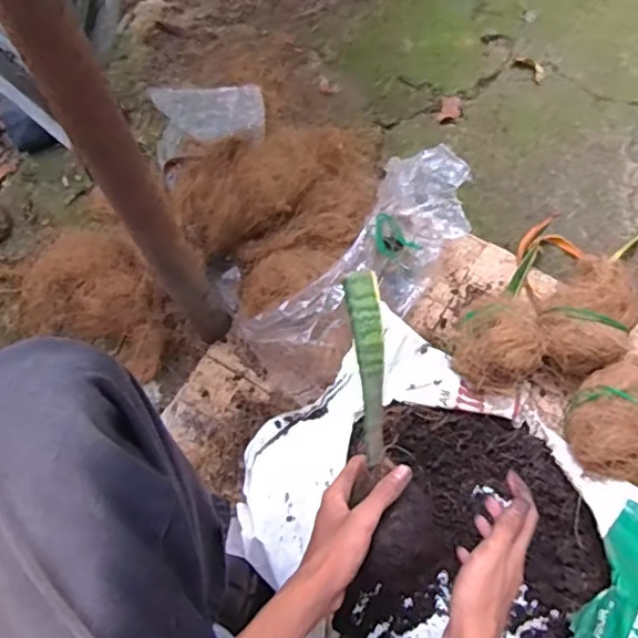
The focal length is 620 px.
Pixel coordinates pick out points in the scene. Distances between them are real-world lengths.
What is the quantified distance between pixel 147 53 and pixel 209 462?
75.8 cm

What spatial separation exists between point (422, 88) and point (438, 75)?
0.043m

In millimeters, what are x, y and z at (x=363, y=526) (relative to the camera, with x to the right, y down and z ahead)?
(37, 170, 511)

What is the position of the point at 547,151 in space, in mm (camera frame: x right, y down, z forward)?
(376, -276, 1027)

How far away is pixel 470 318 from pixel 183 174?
17.93 inches

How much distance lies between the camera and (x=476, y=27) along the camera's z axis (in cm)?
116.6

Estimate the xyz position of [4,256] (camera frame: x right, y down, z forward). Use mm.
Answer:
(-462, -92, 917)

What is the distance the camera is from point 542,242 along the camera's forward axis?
92.2cm

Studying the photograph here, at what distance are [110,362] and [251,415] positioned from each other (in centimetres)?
41.0

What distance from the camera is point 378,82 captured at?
1.093m

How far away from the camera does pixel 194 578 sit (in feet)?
1.441

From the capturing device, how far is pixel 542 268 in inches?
35.59

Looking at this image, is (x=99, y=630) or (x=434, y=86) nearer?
(x=99, y=630)

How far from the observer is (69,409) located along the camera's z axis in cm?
33.0

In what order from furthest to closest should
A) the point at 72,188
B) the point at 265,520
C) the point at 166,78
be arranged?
the point at 166,78 → the point at 72,188 → the point at 265,520

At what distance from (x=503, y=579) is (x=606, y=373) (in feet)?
1.134

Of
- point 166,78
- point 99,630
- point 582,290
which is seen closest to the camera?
point 99,630

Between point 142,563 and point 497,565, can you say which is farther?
point 497,565

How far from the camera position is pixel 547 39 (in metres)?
1.150

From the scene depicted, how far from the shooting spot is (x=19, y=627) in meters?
0.361

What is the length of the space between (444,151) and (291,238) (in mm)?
273

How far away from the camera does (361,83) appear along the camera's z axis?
3.582 ft

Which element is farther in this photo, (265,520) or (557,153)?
(557,153)
